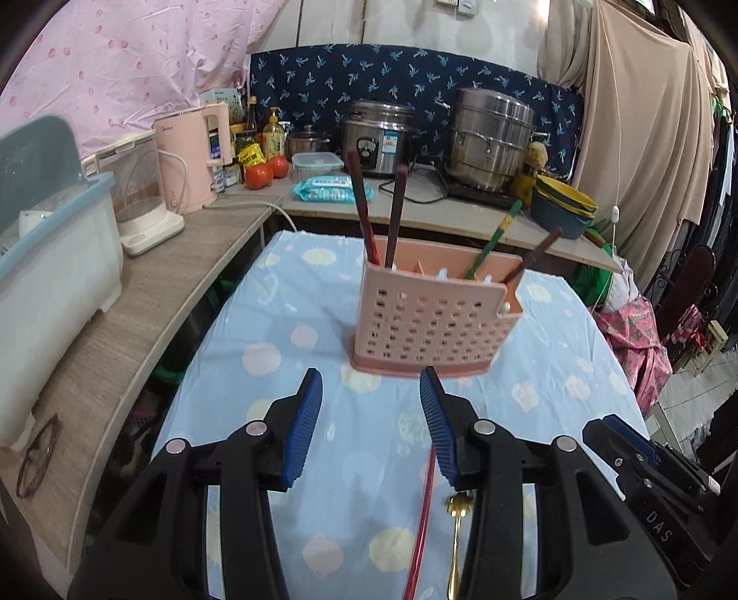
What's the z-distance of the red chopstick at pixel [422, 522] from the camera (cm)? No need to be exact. About 20 cm.
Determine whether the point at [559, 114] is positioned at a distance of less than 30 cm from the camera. No.
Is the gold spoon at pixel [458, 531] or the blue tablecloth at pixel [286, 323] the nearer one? The gold spoon.
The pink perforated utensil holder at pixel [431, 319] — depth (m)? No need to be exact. About 0.27 m.
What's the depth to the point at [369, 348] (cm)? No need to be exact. About 31 cm.
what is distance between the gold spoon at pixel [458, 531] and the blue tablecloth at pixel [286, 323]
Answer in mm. About 321 mm.
